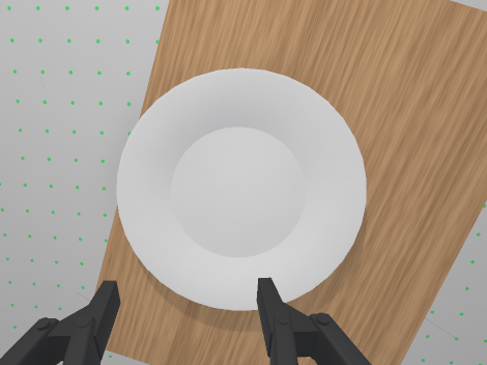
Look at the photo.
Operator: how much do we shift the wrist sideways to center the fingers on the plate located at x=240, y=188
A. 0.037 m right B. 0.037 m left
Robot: A. 0.037 m right
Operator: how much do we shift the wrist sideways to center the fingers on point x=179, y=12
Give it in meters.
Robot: 0.011 m left
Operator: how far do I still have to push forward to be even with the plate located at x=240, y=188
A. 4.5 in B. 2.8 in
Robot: A. 4.5 in
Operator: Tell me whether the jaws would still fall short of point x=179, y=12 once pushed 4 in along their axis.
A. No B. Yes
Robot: B. Yes
